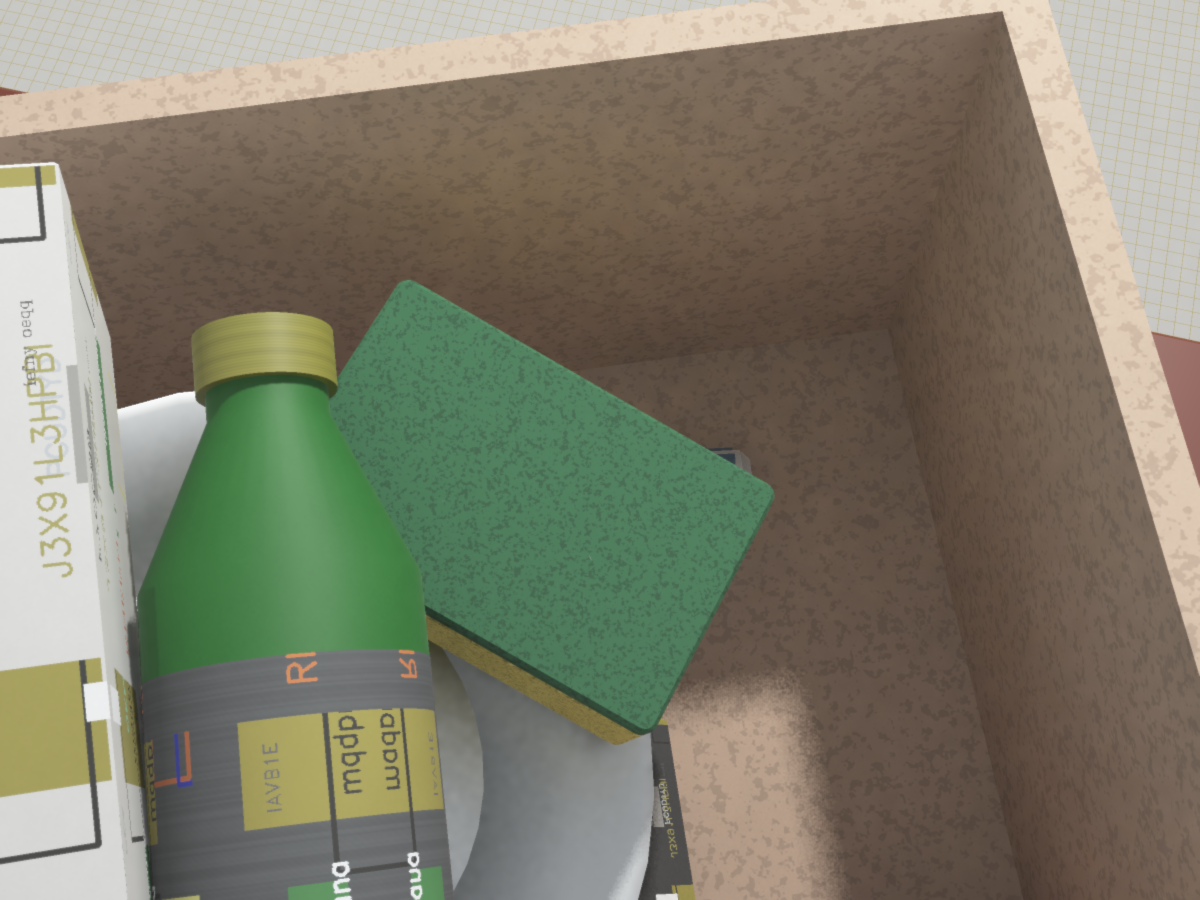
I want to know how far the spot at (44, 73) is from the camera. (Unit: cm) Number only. 156.9
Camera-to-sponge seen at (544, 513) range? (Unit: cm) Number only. 34.9
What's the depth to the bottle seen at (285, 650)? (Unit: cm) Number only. 28.3
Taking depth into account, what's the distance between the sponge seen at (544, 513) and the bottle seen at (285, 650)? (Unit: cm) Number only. 8.3
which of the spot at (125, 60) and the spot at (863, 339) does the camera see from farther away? spot at (125, 60)
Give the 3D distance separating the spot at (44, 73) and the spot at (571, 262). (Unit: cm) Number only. 130.7
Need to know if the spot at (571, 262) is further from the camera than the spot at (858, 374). No
